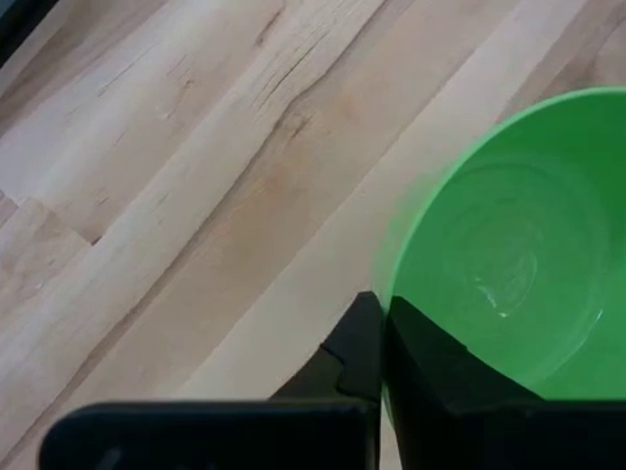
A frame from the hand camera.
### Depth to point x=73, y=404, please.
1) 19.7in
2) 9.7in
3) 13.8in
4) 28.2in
2

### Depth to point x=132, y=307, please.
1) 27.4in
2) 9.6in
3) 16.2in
2

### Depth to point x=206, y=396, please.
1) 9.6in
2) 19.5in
1

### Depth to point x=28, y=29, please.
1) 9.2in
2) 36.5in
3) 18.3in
1

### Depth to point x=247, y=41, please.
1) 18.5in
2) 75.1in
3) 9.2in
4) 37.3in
3

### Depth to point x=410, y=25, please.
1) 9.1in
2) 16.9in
1

